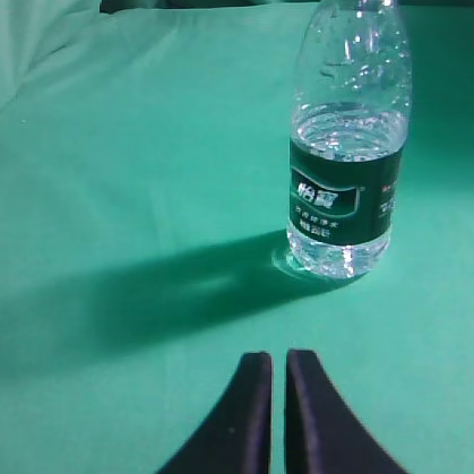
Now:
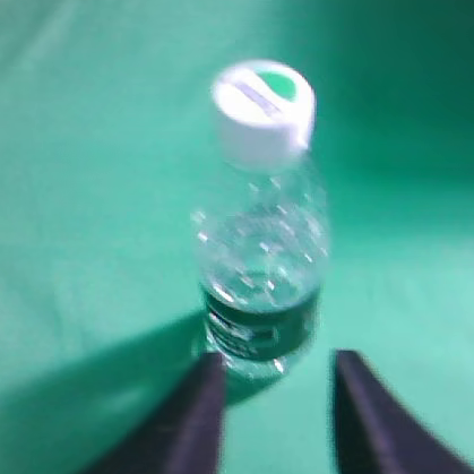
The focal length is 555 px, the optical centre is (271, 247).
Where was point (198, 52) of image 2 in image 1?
[283, 69]
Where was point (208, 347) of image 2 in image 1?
[286, 255]
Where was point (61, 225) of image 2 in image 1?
[160, 168]
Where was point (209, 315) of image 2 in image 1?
[296, 187]
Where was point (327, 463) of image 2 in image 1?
[396, 342]
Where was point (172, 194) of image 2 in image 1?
[256, 154]
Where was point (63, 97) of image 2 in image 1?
[167, 90]
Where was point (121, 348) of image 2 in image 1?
[207, 250]
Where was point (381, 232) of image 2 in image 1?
[447, 191]
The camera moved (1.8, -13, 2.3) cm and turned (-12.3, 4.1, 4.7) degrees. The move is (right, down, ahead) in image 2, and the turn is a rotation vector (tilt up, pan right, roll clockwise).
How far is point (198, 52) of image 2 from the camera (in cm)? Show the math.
Same point in image 1: (283, 69)
Lens distortion: small
Corrected for the turn = (283, 69) rotated by (12.3, -4.1, -4.7) degrees = (221, -74)
Shift in y = -74 − 52 = -126 px
Pixels from centre = -74 − 247 = -321 px
Depth = (focal length × move down − pixels from centre × move ahead) ÷ shift = (555 × (-13) − (-321) × 2.3) ÷ (-126) = (-7215 − (-738.3)) ÷ (-126) = -6476.7 ÷ (-126) = 51.4 cm
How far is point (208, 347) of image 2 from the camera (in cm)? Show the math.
Same point in image 1: (286, 255)
Lens distortion: small
Corrected for the turn = (286, 255) rotated by (12.3, -4.1, -4.7) degrees = (242, 135)
Shift in y = 135 − 347 = -212 px
Pixels from centre = 135 − 247 = -112 px
Depth = (focal length × move down − pixels from centre × move ahead) ÷ shift = (555 × (-13) − (-112) × 2.3) ÷ (-212) = (-7215 − (-257.6)) ÷ (-212) = -6957.4 ÷ (-212) = 32.8 cm
